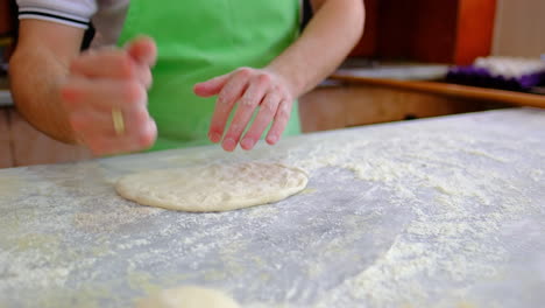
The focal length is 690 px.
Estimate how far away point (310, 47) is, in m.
1.072
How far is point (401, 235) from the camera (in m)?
0.722
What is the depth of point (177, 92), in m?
1.078
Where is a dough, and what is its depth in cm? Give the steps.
Location: (213, 186)
Edge pixels: (118, 190), (306, 181)
Apparent span = √((306 - 118)² + (190 - 181)²) = 188 px
Actual span ≈ 23.0 cm
Distance from the camera = focal length · actual span / apparent span = 690 · 23.0 / 188 = 84.4 cm
